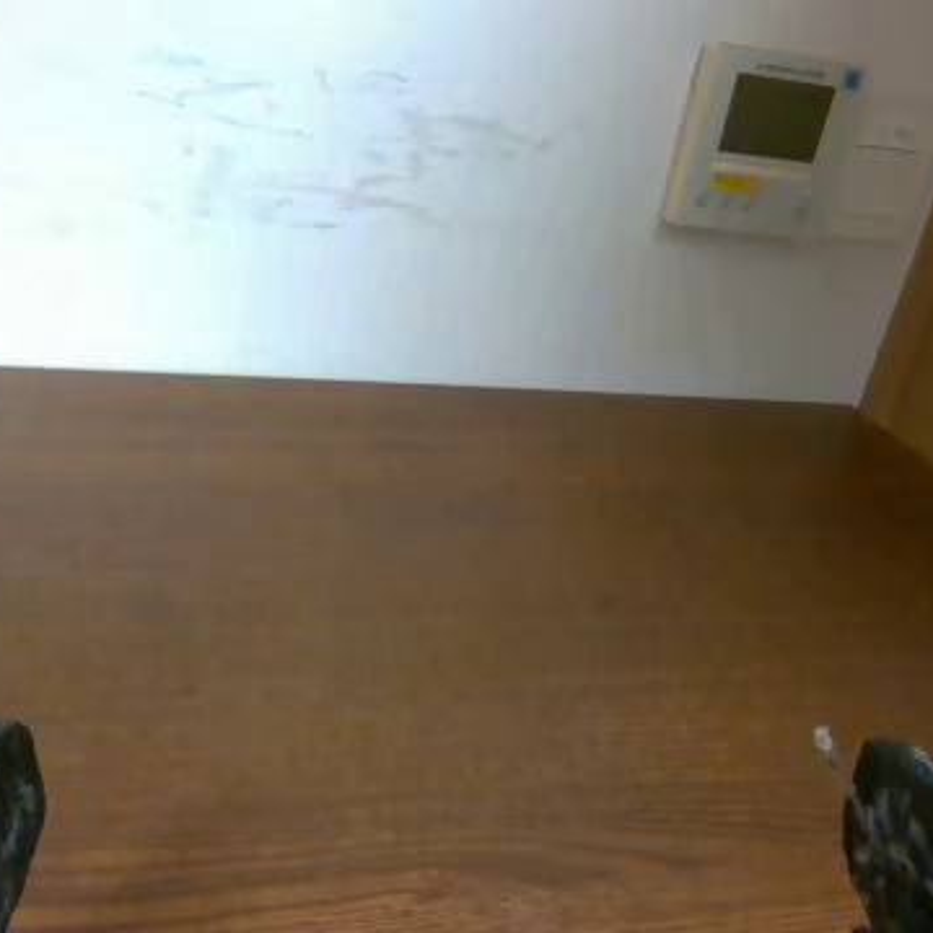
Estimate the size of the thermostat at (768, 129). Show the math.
Physical size: about 12.5 cm
Edge pixels: (748, 230), (784, 53)
Size in the image = sqrt((784 - 748)^2 + (230 - 53)^2) = 181 px
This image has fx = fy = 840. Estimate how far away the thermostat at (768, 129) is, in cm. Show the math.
Distance from the camera = focal length * physical size / size in the image = 840 * 12.5 / 181 = 58.0 cm
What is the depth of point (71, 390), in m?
0.56
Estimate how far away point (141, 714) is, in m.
0.33
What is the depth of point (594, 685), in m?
0.38
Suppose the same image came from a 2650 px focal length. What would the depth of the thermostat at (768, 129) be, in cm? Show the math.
Distance from the camera = focal length * physical size / size in the image = 2650 * 12.5 / 181 = 183.0 cm
